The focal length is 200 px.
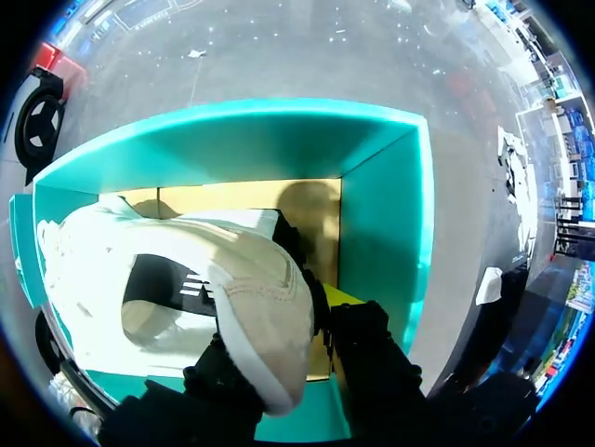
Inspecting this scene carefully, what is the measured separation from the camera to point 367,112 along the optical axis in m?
0.07

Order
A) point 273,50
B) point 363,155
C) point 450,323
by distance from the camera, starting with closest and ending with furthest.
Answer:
point 363,155
point 273,50
point 450,323

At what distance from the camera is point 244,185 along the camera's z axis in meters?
0.20

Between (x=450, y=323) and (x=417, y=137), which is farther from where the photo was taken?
(x=450, y=323)

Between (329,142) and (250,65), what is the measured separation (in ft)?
0.64

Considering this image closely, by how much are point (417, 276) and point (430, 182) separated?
41 millimetres

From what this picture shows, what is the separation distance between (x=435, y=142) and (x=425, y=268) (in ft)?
0.76

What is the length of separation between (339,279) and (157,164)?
0.20 metres

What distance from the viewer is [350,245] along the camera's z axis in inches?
6.79

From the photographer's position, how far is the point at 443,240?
22.4cm

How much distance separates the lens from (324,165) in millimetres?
147

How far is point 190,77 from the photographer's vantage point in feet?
0.61

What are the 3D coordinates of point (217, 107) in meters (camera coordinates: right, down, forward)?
(-0.033, -0.041, 0.063)

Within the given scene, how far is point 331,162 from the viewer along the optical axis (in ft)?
0.45

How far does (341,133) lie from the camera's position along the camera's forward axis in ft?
0.28

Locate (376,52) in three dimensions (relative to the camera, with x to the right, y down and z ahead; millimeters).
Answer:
(110, -239, 203)

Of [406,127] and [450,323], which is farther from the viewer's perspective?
[450,323]

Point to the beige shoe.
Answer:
[270, 312]
